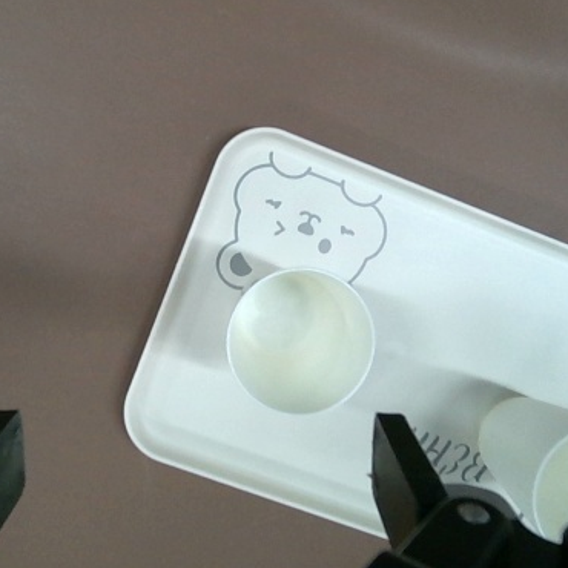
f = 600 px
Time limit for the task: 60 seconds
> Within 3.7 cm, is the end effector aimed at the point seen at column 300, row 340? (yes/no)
No.
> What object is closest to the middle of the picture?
A white cup
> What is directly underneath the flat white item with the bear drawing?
A brown surface
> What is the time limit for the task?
The time limit for the task is 60 seconds.
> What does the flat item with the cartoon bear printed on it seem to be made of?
Plastic
